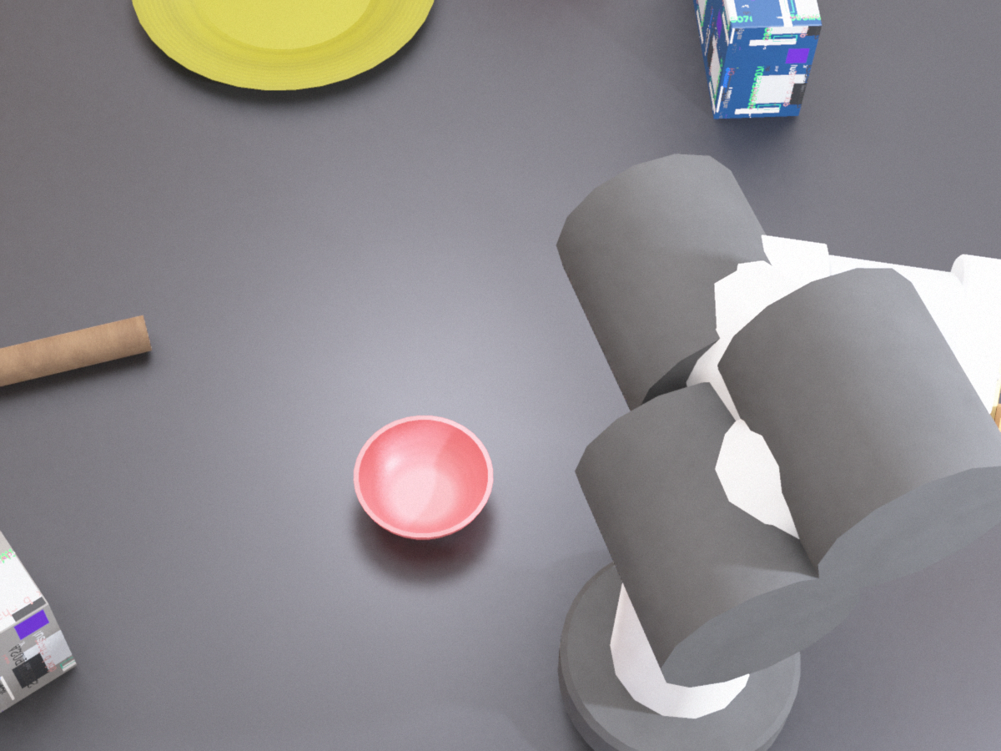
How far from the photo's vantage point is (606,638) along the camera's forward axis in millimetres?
1041

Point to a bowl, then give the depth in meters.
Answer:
(423, 477), 1.132 meters

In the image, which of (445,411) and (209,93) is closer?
(445,411)

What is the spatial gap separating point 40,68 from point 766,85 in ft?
1.790

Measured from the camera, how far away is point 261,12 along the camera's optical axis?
134.7cm

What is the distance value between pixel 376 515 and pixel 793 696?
281 millimetres

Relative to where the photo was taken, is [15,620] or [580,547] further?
[580,547]

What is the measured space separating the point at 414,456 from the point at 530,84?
0.339 meters

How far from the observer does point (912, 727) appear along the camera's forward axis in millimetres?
1053

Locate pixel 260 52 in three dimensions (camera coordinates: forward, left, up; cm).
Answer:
(132.0, 18.2, 24.5)

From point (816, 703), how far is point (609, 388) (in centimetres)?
25.4

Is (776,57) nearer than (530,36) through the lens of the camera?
Yes

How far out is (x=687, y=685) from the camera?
0.904 meters

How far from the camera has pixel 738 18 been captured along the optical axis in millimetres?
1227

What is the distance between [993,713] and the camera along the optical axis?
1059mm

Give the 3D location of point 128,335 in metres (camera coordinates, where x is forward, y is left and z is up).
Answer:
(1.161, 0.248, 0.027)

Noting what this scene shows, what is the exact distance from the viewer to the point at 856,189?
1273 mm

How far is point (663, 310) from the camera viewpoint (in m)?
0.908
